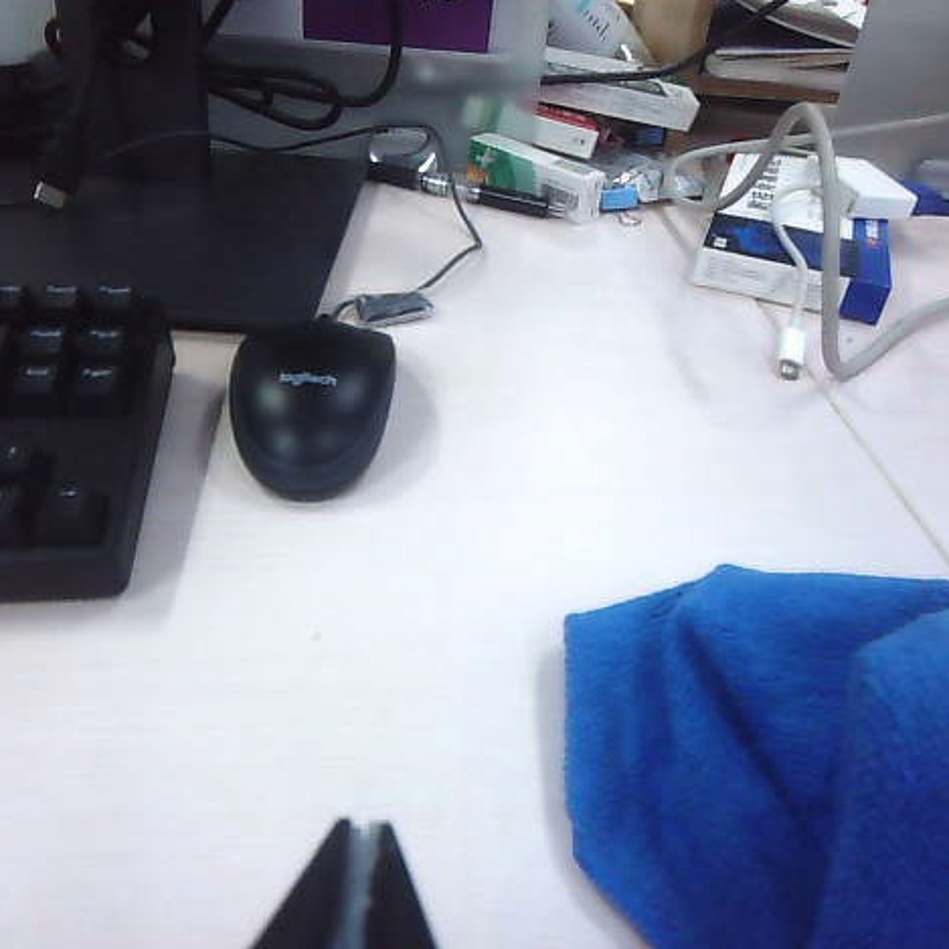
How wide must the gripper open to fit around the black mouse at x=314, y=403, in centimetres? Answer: Looks like 5.7 centimetres.
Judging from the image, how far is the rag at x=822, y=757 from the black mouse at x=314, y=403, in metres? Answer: That's roughly 0.193 metres.
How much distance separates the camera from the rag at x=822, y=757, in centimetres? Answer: 22.2 centimetres.
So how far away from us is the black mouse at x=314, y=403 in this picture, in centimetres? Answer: The camera is 32.2 centimetres from the black mouse at x=314, y=403.
